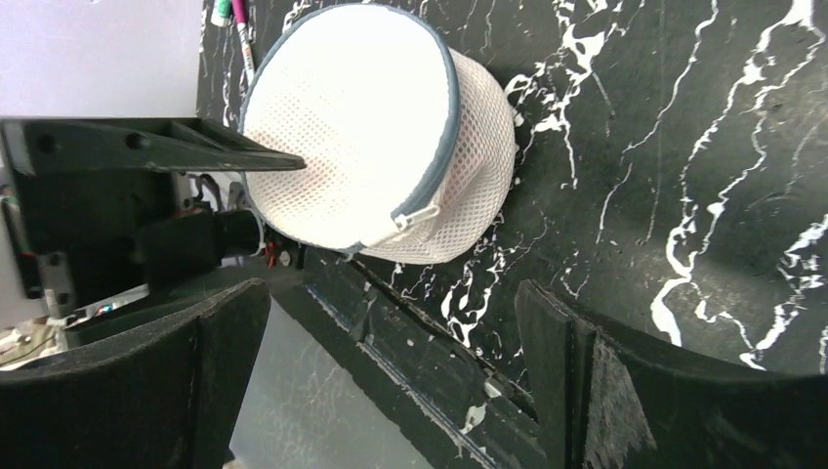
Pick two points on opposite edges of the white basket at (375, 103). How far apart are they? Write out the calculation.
True span: about 17.3 cm
Edge pixels: (243, 108), (514, 155)
Span in pixels = sqrt((514 - 243)^2 + (155 - 108)^2) = 275 px
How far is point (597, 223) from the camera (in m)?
0.27
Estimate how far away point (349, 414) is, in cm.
48.8
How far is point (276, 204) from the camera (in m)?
0.26
